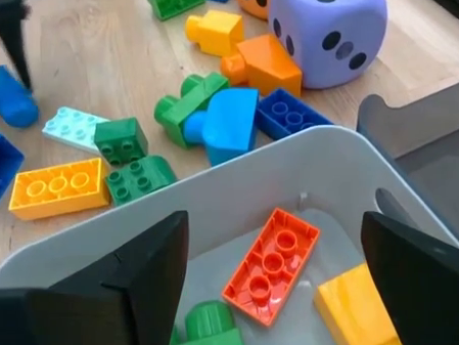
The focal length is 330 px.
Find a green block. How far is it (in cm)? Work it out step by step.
Location: (175, 109)
Endpoints: (167, 133), (204, 77)
Apparent size = √((204 − 167)² + (133 − 77)²) = 67 px
Real size ≈ 5.8 cm
Distance = focal length × real size / apparent size = 330 × 5.8 / 67 = 28.6 cm
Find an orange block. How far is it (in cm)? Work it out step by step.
Location: (261, 68)
Endpoints: (221, 63), (296, 65)
Apparent size = √((296 − 221)² + (65 − 63)²) = 75 px
Real size ≈ 6.8 cm
Distance = focal length × real size / apparent size = 330 × 6.8 / 75 = 29.9 cm
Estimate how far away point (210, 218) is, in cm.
19.6
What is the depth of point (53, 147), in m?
0.289
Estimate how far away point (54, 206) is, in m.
0.236
